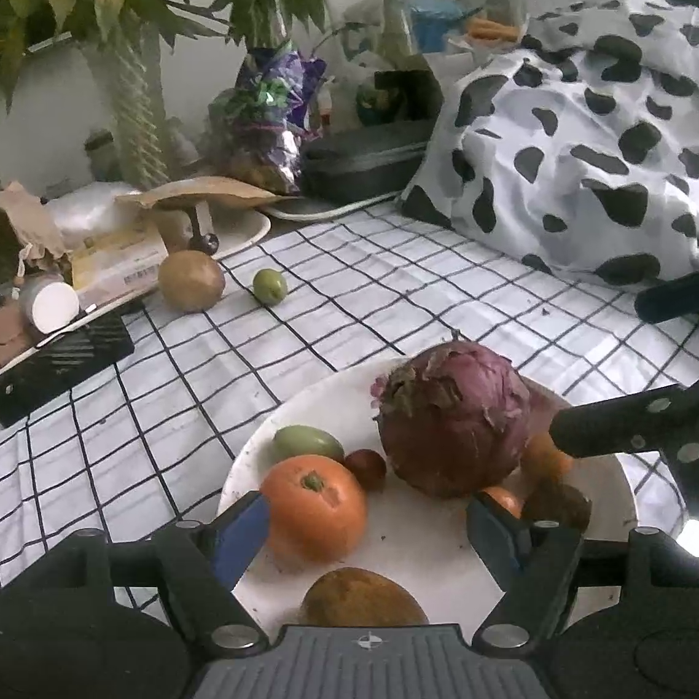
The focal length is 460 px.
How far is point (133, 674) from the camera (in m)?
0.046
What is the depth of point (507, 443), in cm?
19.5
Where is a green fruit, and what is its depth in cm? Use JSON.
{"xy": [295, 440], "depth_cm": 23.1}
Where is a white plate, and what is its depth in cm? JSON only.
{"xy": [414, 543], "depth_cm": 21.8}
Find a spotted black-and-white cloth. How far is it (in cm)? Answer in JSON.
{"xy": [640, 135], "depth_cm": 43.4}
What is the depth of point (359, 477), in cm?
22.8
